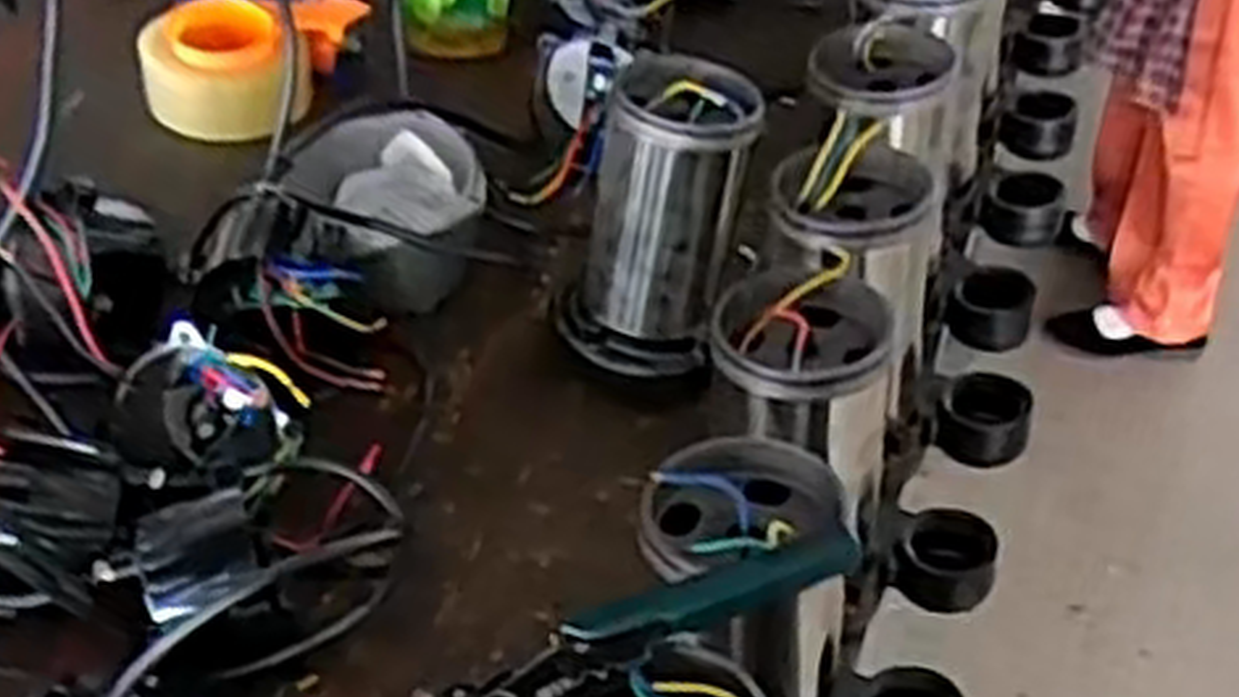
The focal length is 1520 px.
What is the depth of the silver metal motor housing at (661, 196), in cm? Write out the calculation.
Opposite edges: (698, 59), (616, 376)
Physical size ~ 20.1 cm
Size in pixels = sqrt((698 - 616)**2 + (376 - 59)**2) = 327 px
Distance from the camera = focal length * physical size / size in pixels = 1520 * 20.1 / 327 = 93.4 cm
